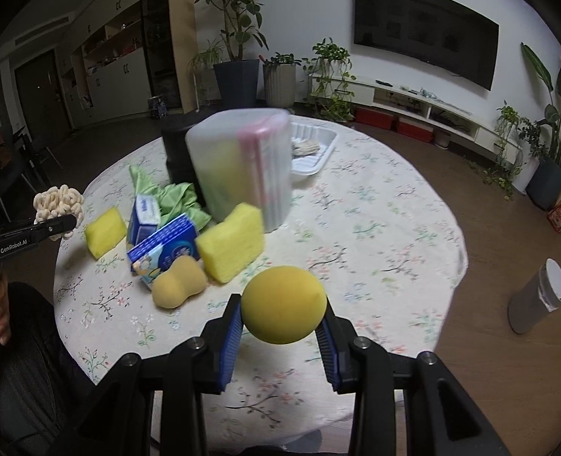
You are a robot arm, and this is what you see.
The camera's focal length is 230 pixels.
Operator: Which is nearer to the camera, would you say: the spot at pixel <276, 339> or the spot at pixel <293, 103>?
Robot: the spot at pixel <276, 339>
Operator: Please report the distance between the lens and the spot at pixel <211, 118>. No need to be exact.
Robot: around 24 cm
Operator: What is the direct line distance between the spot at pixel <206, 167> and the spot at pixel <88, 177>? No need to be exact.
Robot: around 200 cm
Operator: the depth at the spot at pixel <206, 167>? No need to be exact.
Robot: around 23 cm
